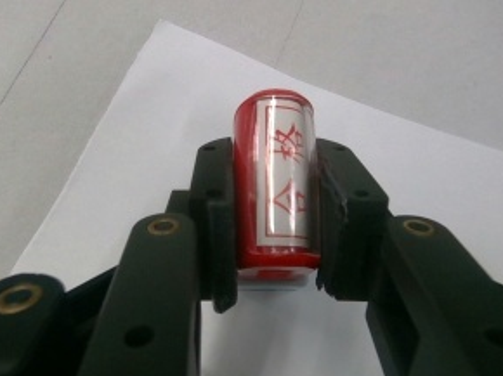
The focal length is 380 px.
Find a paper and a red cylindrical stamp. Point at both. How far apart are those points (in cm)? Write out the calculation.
Paper: pixel (287, 347), depth ≈ 11.5 cm
Red cylindrical stamp: pixel (273, 116), depth ≈ 10.2 cm
Offset in the image plane ≈ 6.8 cm
Depth offset = 11.5 - 10.2 = 1.3 cm
Distance = √(offset in the image plane² + depth offset²) = √(6.8² + 1.3²) = 6.9 cm
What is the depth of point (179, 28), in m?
0.146
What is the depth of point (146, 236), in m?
0.076
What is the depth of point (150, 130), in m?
0.132
